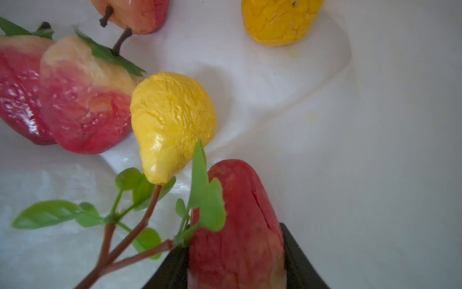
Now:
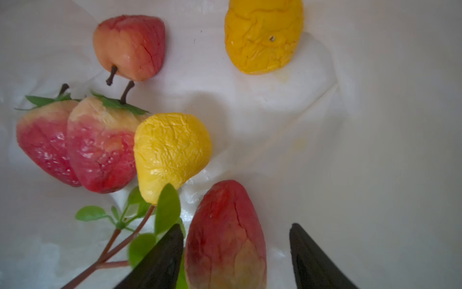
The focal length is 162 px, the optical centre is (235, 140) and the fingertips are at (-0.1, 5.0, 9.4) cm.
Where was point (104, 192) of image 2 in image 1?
[84, 153]
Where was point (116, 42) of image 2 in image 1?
out of view
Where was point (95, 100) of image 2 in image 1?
[80, 43]
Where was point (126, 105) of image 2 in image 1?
[120, 59]
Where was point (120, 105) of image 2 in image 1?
[113, 57]
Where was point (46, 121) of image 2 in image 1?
[18, 51]
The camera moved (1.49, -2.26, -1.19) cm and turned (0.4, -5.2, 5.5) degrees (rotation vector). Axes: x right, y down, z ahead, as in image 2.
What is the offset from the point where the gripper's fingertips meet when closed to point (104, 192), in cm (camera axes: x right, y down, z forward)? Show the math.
Same point in image 1: (84, 153)
Lens distortion: small, but non-square pixels can throw off triangulation
Estimated depth ≈ 13.0 cm
Right of the camera ≈ -10.6 cm
Down from the camera ≈ 3.9 cm
Offset = (right, down, depth) − fingertips = (-10.6, 3.9, 13.0) − (-0.1, 5.0, 9.4) = (-10.5, -1.1, 3.6) cm
Would closing now pinch that exact spot? no
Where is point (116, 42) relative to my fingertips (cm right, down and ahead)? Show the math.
Same point in image 1: out of view, so can't triangulate
Estimated depth ≈ 13.6 cm
Right of the camera ≈ -10.0 cm
Down from the camera ≈ -7.7 cm
Offset = (right, down, depth) − fingertips = (-10.0, -7.7, 13.6) − (-0.1, 5.0, 9.4) = (-9.9, -12.7, 4.2) cm
Would closing now pinch that exact spot? no
